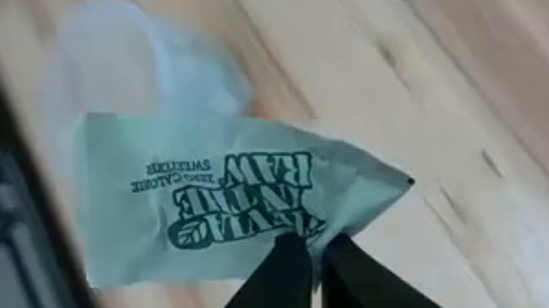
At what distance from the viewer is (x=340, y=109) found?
0.322 m

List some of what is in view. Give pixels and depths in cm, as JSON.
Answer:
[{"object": "Stevia packet", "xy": [210, 198], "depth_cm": 10.4}]

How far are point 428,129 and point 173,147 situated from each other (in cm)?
21.2

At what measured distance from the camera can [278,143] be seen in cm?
10.5

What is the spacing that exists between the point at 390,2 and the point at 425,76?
0.043 meters

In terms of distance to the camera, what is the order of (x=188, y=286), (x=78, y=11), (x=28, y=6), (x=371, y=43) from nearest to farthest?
(x=371, y=43) < (x=188, y=286) < (x=78, y=11) < (x=28, y=6)

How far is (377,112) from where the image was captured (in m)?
0.310

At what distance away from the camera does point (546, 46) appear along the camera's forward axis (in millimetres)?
261

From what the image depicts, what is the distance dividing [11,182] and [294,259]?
465 mm

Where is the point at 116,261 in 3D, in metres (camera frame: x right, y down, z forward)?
(-0.028, 0.019, 0.104)

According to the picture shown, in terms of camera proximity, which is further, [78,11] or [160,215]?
[78,11]

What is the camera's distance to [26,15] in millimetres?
505

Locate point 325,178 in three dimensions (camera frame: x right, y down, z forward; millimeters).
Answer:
(9, 4, 105)

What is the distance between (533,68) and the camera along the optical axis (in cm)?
26.4

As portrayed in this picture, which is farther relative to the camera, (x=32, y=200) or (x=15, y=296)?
(x=15, y=296)

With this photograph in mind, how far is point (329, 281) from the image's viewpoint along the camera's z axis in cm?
9.2

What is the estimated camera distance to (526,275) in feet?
0.877

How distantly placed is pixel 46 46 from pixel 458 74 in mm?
345
